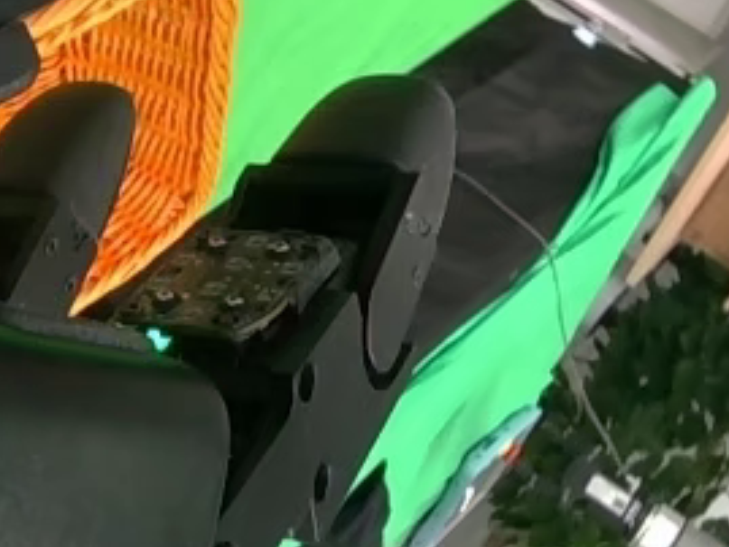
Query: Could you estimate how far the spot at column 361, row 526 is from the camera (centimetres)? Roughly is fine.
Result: About 130 centimetres.
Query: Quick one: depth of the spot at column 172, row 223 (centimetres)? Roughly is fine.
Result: Maybe 52 centimetres.
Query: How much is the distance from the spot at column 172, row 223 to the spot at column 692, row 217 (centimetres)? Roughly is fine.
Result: I'd say 206 centimetres.
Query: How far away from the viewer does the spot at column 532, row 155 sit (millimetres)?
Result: Somewhere near 1254 millimetres.
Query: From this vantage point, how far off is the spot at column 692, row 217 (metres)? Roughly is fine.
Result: The depth is 2.42 metres.
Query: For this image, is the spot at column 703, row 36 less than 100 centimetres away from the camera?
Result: no
